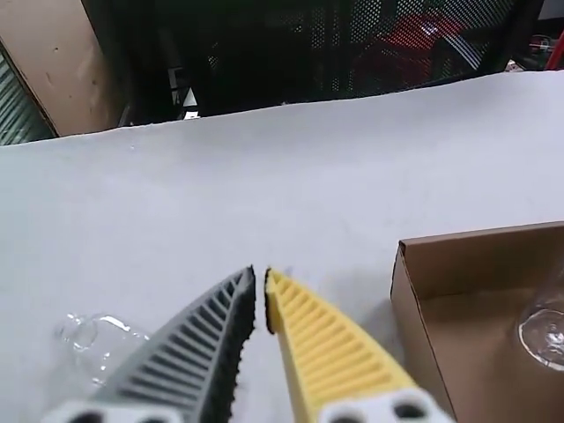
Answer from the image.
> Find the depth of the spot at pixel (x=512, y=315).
234 mm
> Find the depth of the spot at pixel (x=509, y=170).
333 mm
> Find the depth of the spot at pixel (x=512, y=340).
223 mm
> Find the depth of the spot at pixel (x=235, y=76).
578 mm
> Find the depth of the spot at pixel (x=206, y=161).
389 mm
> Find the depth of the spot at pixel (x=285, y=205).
330 mm
